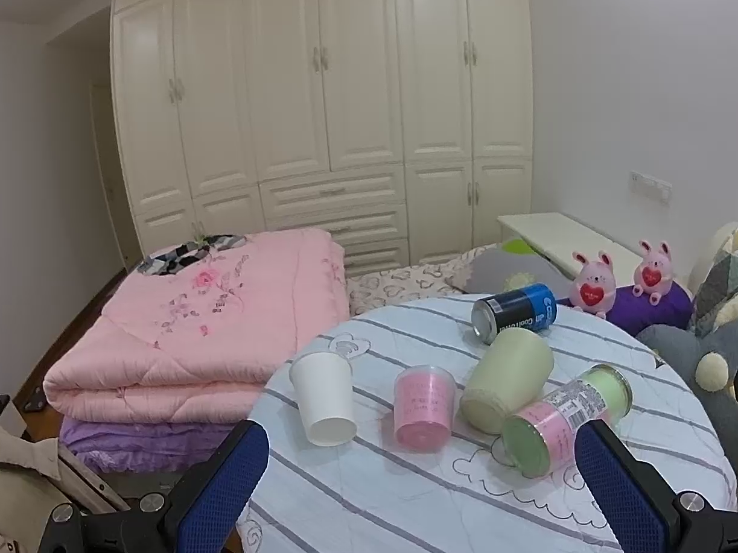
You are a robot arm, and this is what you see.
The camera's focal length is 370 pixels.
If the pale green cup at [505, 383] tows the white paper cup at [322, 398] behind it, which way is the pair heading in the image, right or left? right
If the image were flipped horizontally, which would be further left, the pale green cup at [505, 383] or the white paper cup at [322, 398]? the pale green cup
